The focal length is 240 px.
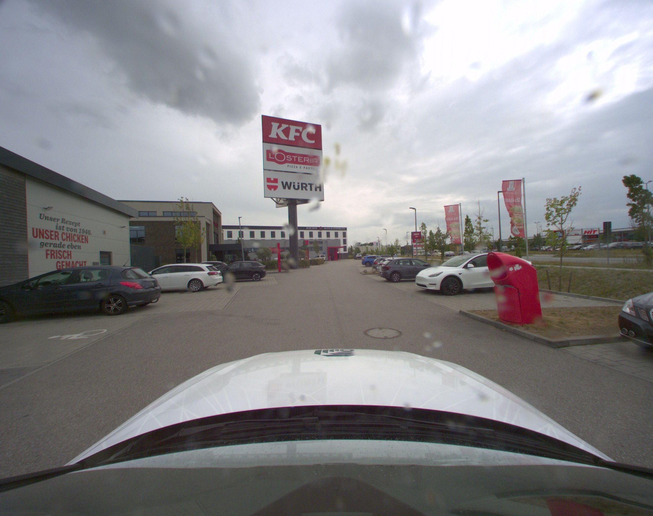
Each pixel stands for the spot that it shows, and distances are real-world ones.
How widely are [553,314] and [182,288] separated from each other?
14.5 metres

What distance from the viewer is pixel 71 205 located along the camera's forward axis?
1345cm

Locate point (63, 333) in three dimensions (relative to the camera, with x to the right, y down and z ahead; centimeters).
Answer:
(-600, 170, 548)

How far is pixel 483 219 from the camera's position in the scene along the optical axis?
65.9ft

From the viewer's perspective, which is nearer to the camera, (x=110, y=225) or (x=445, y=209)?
(x=110, y=225)

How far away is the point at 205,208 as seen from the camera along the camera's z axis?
111 feet

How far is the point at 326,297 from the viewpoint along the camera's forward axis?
9651 millimetres

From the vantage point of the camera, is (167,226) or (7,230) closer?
(7,230)

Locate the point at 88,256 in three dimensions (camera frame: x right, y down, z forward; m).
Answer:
(-14.48, 0.01, 14.56)

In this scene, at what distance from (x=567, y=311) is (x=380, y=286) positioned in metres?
7.49

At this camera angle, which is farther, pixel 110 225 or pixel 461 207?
pixel 461 207

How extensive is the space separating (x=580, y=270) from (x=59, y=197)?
30.8 meters

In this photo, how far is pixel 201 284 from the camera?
41.7 ft

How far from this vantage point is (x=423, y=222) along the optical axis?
3307 centimetres

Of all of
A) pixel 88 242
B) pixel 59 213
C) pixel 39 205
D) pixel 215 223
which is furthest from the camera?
pixel 215 223

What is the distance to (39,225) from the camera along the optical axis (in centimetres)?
1150

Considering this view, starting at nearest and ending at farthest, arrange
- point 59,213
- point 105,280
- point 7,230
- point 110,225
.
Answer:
point 105,280 → point 7,230 → point 59,213 → point 110,225

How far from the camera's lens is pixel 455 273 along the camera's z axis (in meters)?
9.37

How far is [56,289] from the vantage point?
275 inches

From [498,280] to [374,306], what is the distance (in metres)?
3.41

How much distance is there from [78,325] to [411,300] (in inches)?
365

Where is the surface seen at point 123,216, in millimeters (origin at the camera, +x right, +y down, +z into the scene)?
(-15693, -3032, 18478)

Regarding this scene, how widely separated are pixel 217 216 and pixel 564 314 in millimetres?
43654
